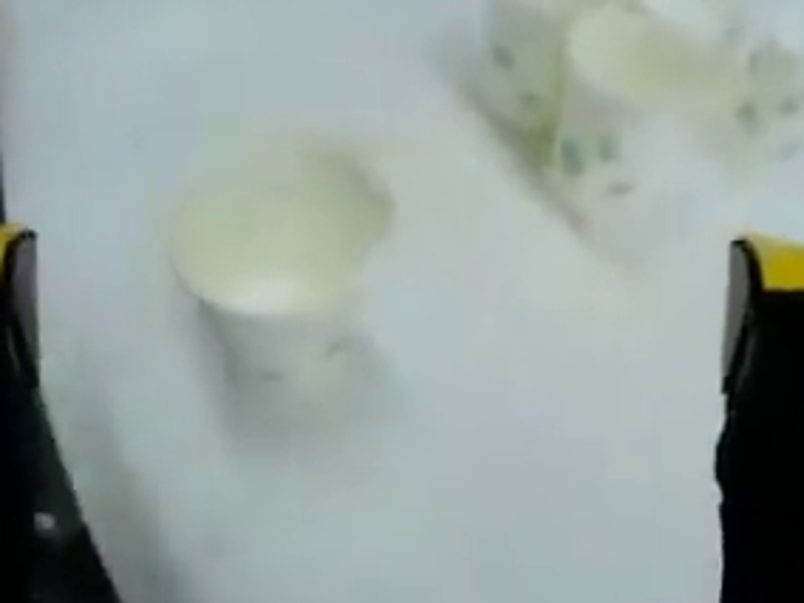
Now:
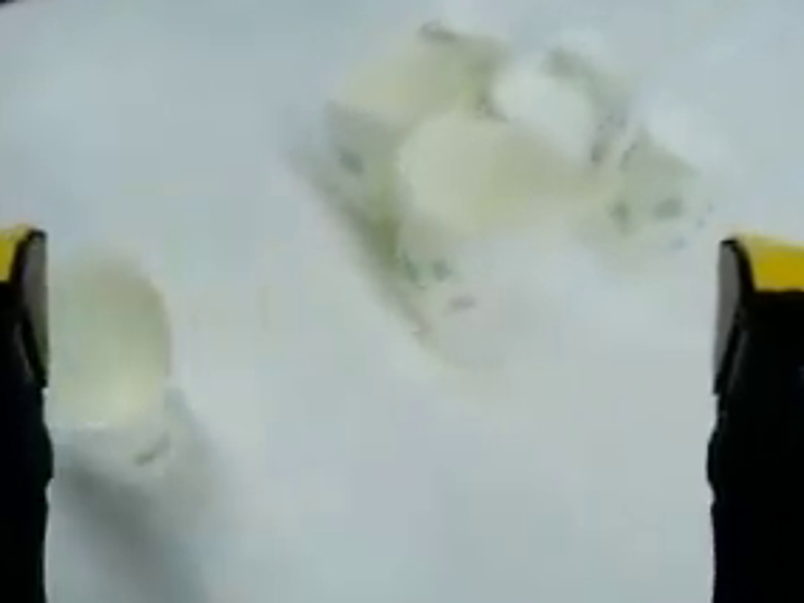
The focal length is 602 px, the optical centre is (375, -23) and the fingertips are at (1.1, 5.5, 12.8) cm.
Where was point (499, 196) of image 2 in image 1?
[654, 80]
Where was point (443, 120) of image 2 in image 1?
[597, 11]
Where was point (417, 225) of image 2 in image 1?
[583, 105]
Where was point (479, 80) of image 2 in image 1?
out of view
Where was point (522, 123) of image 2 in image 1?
[665, 18]
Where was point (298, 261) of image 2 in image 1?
[451, 159]
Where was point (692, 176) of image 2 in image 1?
out of view
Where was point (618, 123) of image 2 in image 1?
[741, 30]
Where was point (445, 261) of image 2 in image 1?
[612, 141]
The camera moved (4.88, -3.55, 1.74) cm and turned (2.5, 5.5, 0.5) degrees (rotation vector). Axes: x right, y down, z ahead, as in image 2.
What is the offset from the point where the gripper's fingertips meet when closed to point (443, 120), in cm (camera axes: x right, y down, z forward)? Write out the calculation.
In image 1: (597, 11)
Lens distortion: too large to triangulate
Depth by eye ≈ 26.3 cm
Right of the camera ≈ 3.0 cm
Down from the camera ≈ 6.4 cm
Offset = (right, down, depth) - fingertips = (3.0, 6.4, 26.3) - (1.1, 5.5, 12.8) = (1.9, 0.9, 13.5) cm
Would closing now pinch that exact spot? no
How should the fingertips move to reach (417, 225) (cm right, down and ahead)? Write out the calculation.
In image 1: (583, 105)
Lens distortion: too large to triangulate
Depth by eye ≈ 22.5 cm
Right of the camera ≈ 1.7 cm
Down from the camera ≈ 9.9 cm
Offset = (right, down, depth) - fingertips = (1.7, 9.9, 22.5) - (1.1, 5.5, 12.8) = (0.6, 4.4, 9.7) cm
Would closing now pinch that exact spot? no
